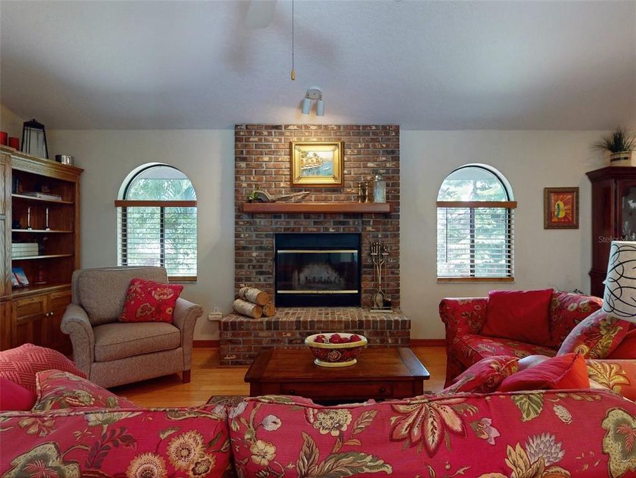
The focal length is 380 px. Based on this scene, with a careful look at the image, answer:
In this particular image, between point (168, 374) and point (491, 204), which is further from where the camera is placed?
point (491, 204)

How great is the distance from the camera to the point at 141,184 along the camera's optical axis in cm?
457

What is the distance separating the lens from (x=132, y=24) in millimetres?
3027

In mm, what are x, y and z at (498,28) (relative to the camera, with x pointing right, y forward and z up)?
(1441, 3051, 1682)

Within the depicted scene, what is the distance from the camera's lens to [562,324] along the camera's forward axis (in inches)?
101

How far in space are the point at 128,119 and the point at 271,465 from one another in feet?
14.3

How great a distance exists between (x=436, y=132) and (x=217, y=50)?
2.55 meters

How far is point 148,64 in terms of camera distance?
3391mm

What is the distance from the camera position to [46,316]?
3.76m

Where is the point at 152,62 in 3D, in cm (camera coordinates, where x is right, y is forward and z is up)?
(-146, 336, 156)

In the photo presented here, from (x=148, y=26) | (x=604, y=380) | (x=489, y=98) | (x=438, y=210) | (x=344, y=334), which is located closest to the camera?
(x=604, y=380)

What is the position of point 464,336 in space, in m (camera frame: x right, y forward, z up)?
(1.10, 2.86, -0.73)

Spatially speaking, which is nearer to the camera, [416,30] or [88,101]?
[416,30]

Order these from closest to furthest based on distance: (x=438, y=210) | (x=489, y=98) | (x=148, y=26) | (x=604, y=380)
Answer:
(x=604, y=380), (x=148, y=26), (x=489, y=98), (x=438, y=210)

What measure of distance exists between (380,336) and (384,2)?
2903 mm

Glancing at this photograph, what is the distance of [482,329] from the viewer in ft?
9.58

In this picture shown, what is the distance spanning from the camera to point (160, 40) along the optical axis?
315 cm

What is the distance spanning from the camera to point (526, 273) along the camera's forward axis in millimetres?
4461

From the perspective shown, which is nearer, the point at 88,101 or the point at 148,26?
the point at 148,26

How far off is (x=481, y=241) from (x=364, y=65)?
2.50 meters

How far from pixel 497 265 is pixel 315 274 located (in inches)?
86.0

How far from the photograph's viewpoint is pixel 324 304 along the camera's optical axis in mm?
4406

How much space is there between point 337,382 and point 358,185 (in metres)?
2.59
